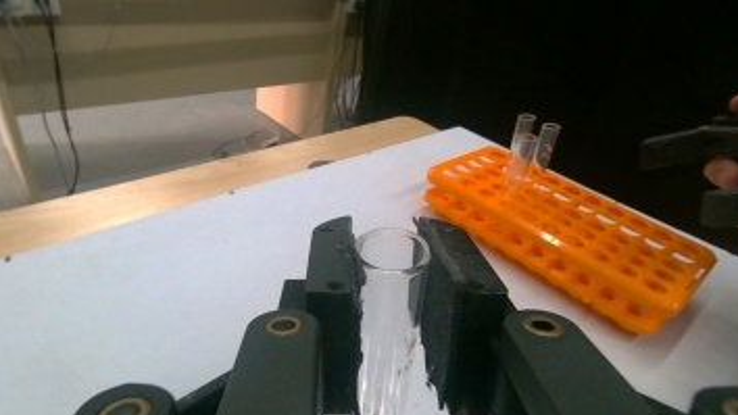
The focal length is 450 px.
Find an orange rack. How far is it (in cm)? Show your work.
Position in the image: (605, 255)
Edges: (430, 170), (689, 300)
Apparent span = √((689 − 430)² + (300 − 170)²) = 290 px
Real span ≈ 24.1 cm
Distance = focal length × real span / apparent span = 450 × 24.1 / 290 = 37.4 cm
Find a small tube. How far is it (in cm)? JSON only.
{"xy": [549, 130], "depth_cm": 40.2}
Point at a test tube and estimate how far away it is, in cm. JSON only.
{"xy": [392, 251], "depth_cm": 10.3}
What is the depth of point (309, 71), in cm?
184.6
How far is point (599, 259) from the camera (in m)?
0.379
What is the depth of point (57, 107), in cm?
135.5
